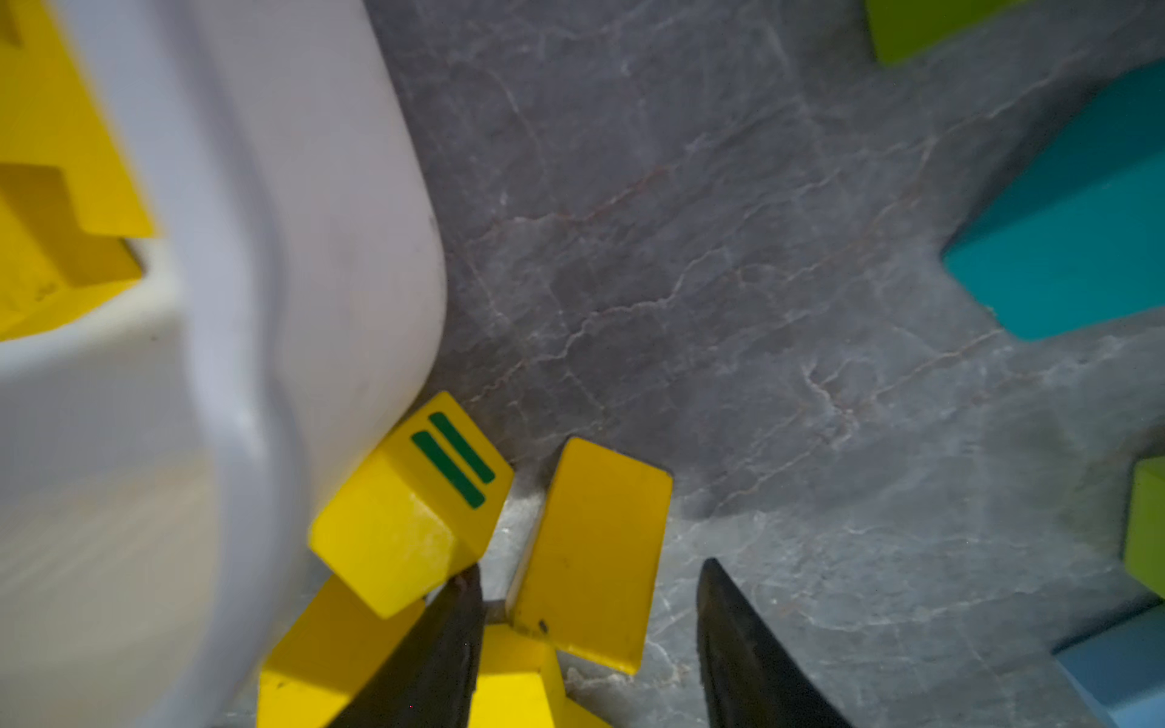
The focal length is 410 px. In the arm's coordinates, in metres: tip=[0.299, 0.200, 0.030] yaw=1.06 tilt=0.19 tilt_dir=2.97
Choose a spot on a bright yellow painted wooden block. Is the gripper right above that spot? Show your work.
Bright yellow painted wooden block: pixel (337, 643)
Where the gripper would land: (586, 587)
Error right in the image ≈ -0.064 m
Error up in the image ≈ -0.021 m
Image right, in the arm's axes = (cos(yaw), sin(yaw)) = (cos(1.06), sin(1.06)) = (0.489, 0.872)
Image up, in the arm's axes = (-sin(yaw), cos(yaw)) = (-0.872, 0.489)
Move = error right * image right + error up * image up = -0.064 * (0.489, 0.872) + (-0.021) * (-0.872, 0.489) = (-0.013, -0.066) m
Target = tip + move = (0.299, 0.200) + (-0.013, -0.066) = (0.286, 0.134) m
Distance to move = sqrt((-0.013)^2 + (-0.066)^2) = 0.067 m
Lined up (within 0.02 m)? 0.067 >= 0.02, so no
